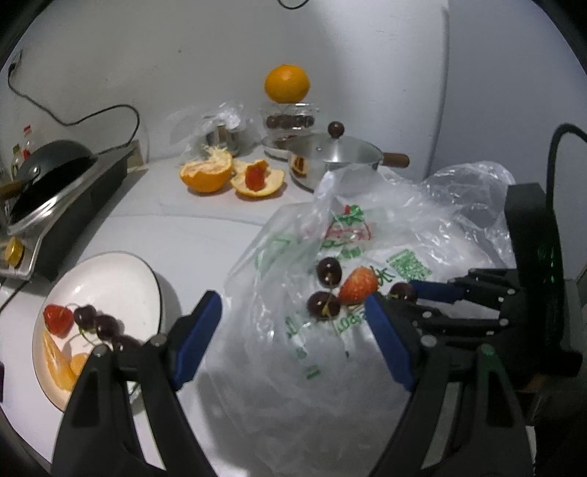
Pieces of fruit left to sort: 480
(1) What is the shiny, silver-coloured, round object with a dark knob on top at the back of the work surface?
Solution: It is a metal cooking pot with a lid.
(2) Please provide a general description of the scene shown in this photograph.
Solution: The photograph shows a white work surface in what appears to be a kitchen setting. A white plate bearing red, dark and orange pieces of food stands on the left, while crumpled translucent plastic with several round, fruit-like items covers much of the centre and right. Cut orange fruit and other items are arranged towards the back, near a pale wall.
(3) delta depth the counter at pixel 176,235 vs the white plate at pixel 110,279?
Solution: 87 mm.
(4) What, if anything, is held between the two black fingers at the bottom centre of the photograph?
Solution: Nothing appears to be held between the two black fingers, which are spread apart.
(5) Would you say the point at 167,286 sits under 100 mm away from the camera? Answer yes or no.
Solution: No.
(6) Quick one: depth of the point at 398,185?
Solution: 228 mm.
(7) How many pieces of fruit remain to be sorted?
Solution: 480 pieces
